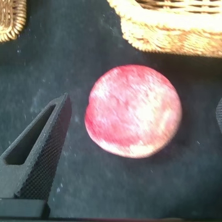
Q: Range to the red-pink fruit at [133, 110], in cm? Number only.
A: 11.8
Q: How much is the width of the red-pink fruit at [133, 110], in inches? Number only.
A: 2.4
